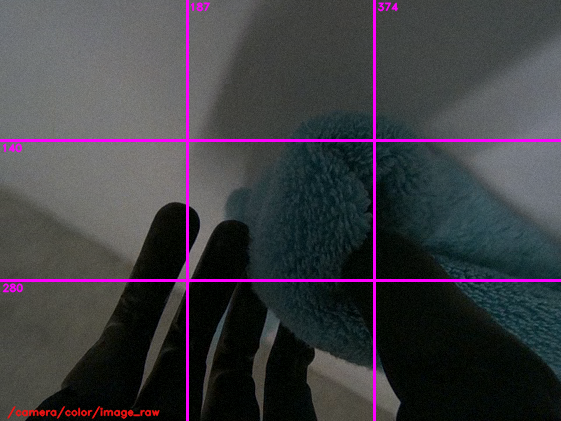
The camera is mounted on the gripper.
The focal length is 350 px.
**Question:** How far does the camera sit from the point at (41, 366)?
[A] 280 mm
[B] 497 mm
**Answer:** [B]

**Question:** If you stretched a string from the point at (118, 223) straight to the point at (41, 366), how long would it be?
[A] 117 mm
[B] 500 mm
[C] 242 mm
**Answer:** [C]

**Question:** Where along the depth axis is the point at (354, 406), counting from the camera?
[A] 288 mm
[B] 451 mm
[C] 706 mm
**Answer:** [C]

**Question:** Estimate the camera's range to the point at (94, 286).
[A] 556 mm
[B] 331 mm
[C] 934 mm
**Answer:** [A]

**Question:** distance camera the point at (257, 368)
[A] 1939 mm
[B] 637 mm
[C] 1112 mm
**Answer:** [B]

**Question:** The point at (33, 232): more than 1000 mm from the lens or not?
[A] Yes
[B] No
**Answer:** [B]

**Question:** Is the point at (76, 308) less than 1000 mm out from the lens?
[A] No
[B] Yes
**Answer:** [B]

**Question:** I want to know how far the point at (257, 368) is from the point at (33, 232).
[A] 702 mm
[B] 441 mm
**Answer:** [B]

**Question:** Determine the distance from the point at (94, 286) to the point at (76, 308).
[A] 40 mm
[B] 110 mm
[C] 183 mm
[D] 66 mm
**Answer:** [A]

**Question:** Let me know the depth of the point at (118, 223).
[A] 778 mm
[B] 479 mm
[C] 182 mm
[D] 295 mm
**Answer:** [B]

